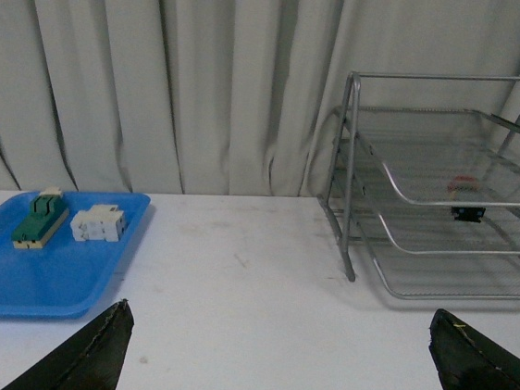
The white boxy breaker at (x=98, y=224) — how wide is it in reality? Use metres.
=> 0.087m
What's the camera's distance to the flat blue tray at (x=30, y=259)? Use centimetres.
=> 56.3cm
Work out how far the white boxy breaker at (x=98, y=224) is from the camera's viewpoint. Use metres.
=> 0.595m
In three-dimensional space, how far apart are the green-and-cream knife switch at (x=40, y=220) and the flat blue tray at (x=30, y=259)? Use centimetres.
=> 8.0cm
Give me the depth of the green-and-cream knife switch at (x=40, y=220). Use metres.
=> 0.612m
